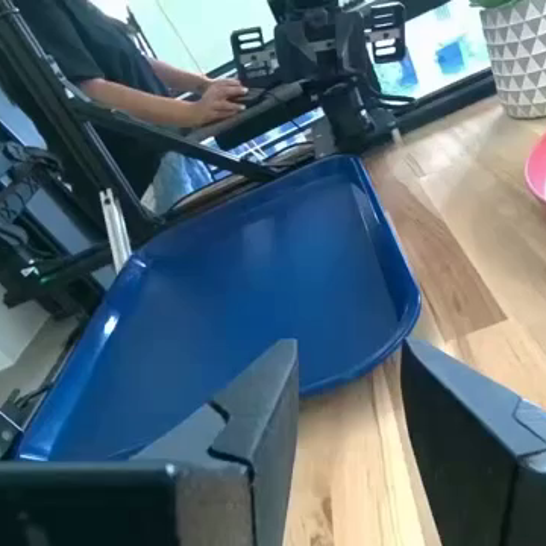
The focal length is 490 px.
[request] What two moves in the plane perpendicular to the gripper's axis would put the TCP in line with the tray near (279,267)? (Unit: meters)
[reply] 0.04 to the left, 0.12 down
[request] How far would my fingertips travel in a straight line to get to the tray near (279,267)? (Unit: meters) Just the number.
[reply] 0.42
